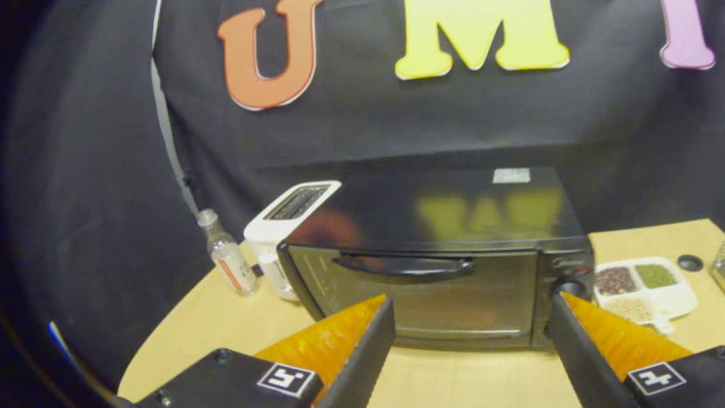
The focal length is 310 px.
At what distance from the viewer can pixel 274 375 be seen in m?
0.083

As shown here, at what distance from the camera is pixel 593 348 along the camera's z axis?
3.02 inches

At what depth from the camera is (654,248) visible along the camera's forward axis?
378 millimetres

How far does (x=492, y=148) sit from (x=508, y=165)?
0.175ft

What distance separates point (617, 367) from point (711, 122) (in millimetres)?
772

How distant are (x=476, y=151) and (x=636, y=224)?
44.6 cm

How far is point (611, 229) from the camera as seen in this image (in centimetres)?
55.5

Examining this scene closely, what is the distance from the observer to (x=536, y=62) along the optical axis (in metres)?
0.483

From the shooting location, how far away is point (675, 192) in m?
0.450

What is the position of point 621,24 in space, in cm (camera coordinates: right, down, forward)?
(47.3, -41.7, 36.0)

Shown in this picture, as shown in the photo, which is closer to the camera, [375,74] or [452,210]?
[452,210]

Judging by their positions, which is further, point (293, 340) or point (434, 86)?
point (434, 86)

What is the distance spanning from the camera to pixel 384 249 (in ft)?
1.019

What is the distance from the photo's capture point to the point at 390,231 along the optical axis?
1.118ft

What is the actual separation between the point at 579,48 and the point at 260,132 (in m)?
0.764

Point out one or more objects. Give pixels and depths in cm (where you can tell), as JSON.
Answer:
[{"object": "black toaster oven", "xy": [436, 253], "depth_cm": 28.5}, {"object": "white pop-up toaster", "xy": [281, 219], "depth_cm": 52.4}, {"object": "small dark disc", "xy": [690, 263], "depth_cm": 30.1}, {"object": "white divided tray", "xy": [646, 289], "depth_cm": 30.5}, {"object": "small clear bottle", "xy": [227, 265]}]

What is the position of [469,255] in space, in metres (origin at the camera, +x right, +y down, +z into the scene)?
(0.094, 0.054, 0.269)
